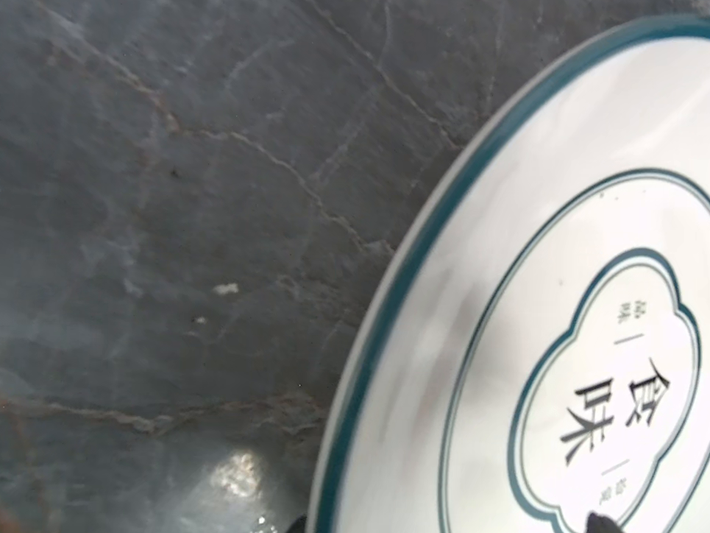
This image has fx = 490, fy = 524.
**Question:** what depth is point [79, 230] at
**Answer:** 10.2 centimetres

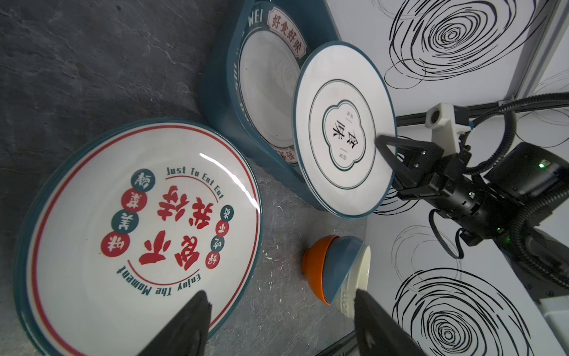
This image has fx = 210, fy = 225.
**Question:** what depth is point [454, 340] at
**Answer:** 59.6 centimetres

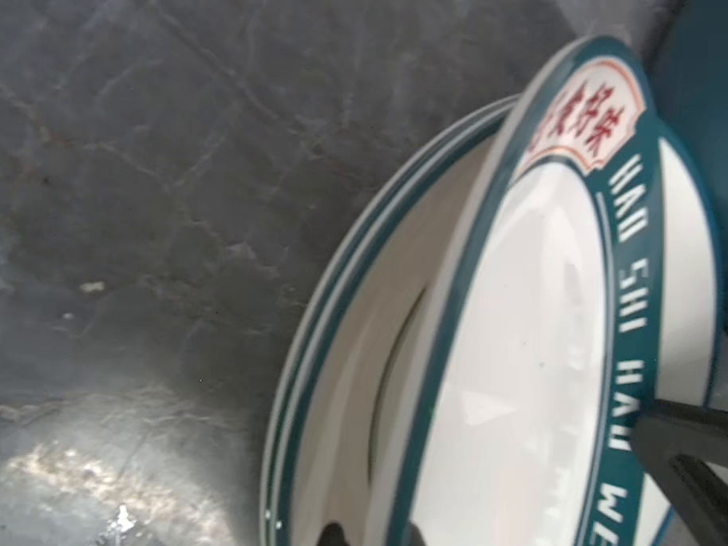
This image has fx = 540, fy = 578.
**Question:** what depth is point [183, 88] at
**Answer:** 12.2 centimetres

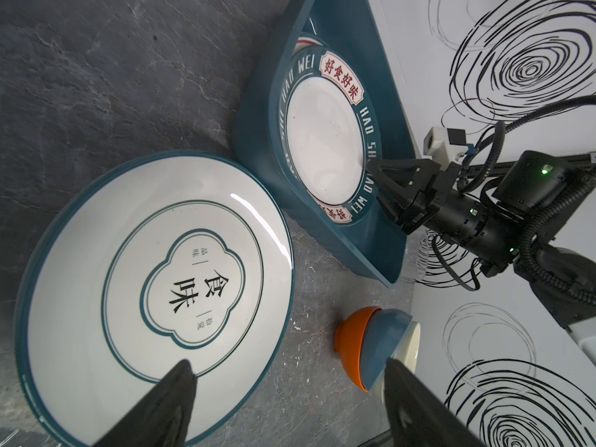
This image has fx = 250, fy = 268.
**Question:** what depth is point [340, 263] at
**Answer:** 39.7 centimetres

